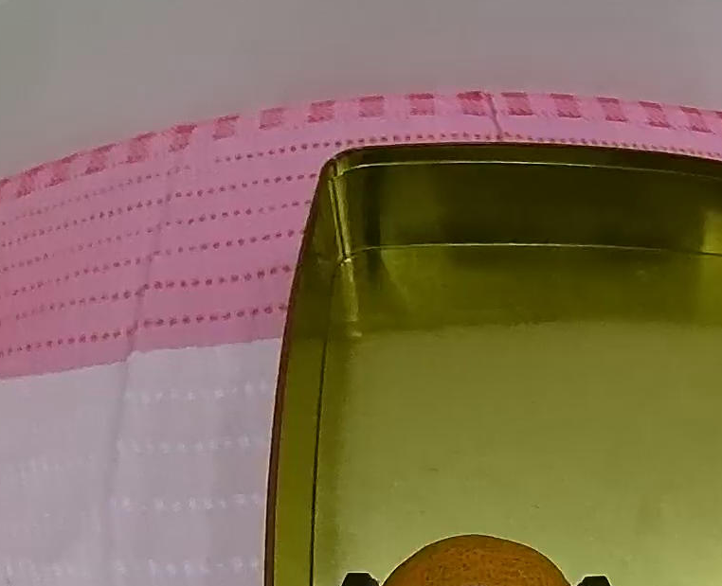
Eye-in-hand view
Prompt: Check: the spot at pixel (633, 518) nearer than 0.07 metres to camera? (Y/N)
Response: N

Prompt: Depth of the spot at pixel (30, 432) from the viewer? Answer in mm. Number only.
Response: 188

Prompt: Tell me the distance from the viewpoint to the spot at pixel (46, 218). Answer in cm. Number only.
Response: 27.7

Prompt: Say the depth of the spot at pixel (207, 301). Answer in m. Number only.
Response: 0.218

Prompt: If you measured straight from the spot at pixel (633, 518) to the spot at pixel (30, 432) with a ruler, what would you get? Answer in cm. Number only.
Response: 20.8

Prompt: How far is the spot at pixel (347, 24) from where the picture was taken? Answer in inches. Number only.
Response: 10.7

